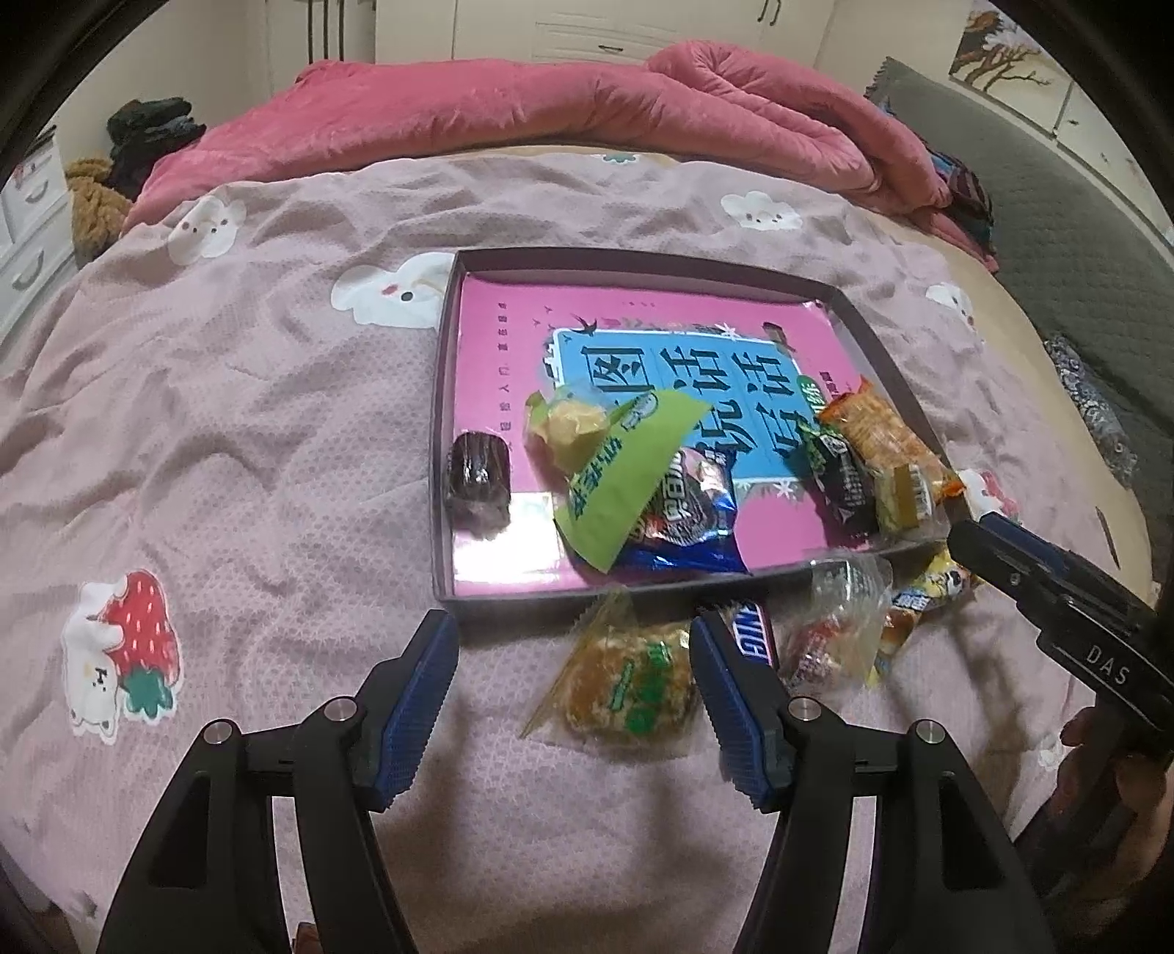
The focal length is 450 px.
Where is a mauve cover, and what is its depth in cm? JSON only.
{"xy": [221, 441], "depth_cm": 18.1}
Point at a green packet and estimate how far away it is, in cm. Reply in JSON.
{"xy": [624, 478], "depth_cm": 17.2}
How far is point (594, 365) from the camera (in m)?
0.254
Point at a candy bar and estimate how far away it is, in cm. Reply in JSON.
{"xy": [756, 635], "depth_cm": 17.2}
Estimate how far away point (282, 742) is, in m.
0.064
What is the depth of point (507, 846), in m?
0.128
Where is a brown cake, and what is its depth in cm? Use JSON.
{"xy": [479, 474], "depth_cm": 17.9}
